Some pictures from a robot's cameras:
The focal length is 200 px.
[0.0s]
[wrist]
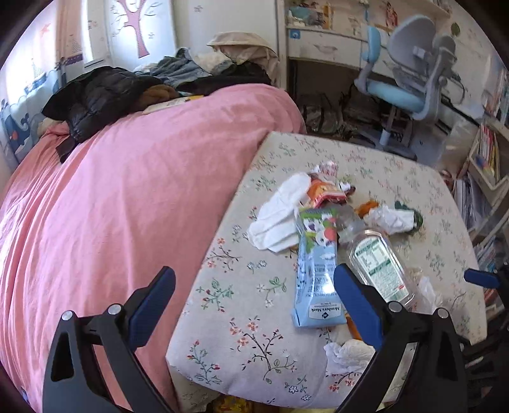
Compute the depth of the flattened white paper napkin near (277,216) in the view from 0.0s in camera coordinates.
25.0 centimetres.
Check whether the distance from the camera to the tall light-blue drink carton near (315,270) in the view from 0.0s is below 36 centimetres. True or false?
True.
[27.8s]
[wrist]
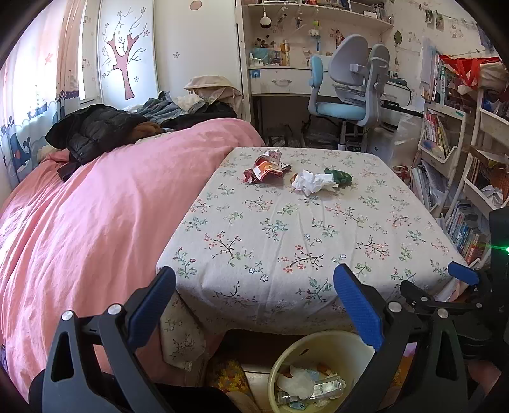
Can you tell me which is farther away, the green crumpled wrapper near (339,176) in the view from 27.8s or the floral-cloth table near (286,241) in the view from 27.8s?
The green crumpled wrapper.
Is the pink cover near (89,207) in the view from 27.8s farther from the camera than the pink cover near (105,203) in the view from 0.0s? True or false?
True.
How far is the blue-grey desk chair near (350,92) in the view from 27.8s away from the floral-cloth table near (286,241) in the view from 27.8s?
94.2 centimetres.
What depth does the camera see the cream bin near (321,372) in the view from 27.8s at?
38.9 centimetres.
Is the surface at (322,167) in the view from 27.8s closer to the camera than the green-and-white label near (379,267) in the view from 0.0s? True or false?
False.
